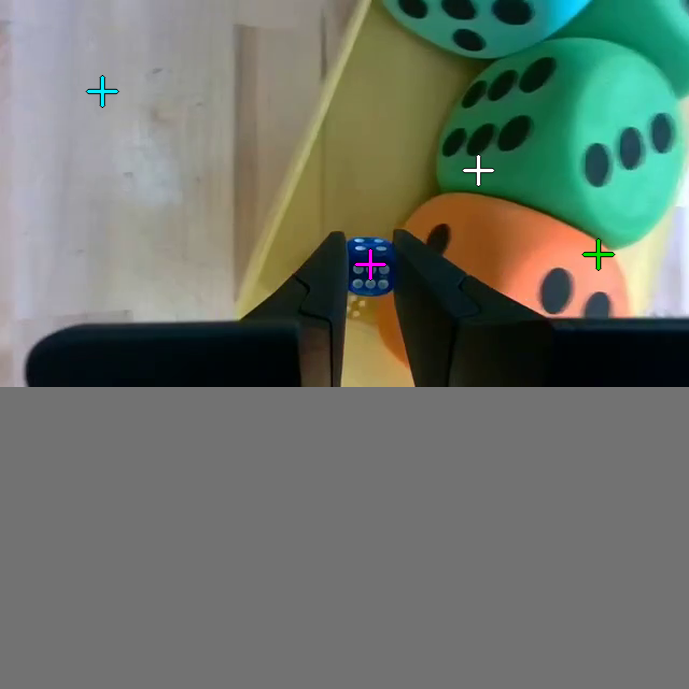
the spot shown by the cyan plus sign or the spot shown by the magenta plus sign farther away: The spot shown by the cyan plus sign.
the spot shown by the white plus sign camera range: 16 cm.
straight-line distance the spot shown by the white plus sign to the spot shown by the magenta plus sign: 8 cm.
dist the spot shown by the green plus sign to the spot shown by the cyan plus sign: 22 cm.
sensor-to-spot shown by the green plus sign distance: 14 cm.
